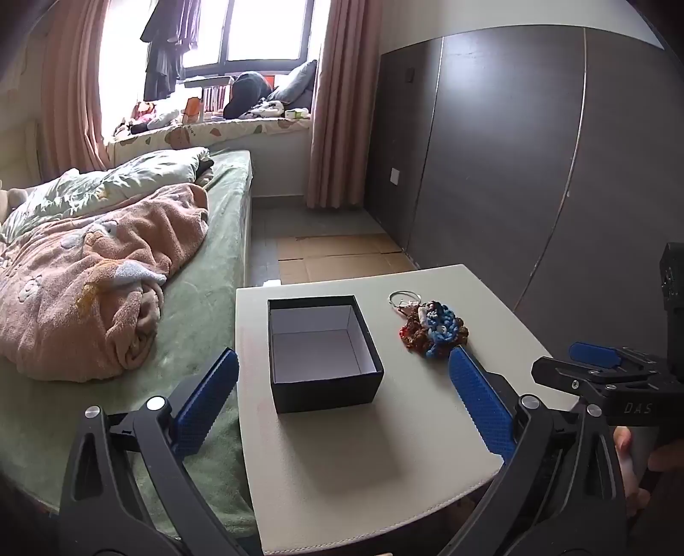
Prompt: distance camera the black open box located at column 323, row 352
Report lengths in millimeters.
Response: approx. 311 millimeters

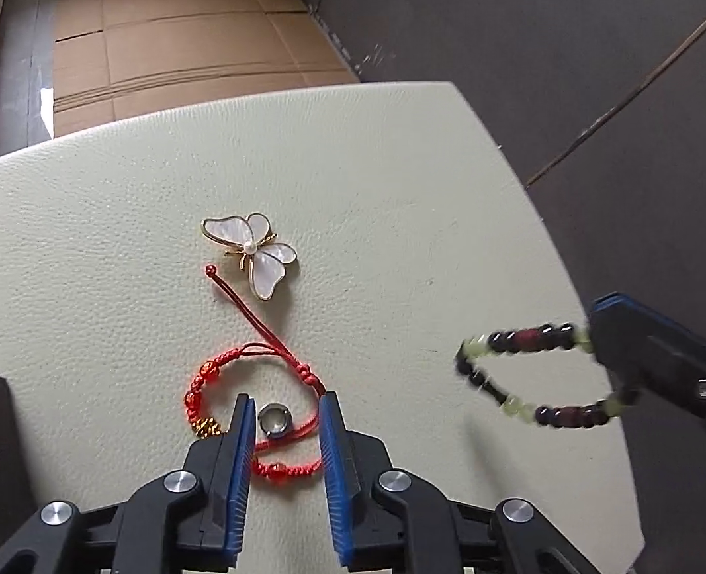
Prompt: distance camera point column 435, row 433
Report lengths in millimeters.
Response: approx. 168 millimeters

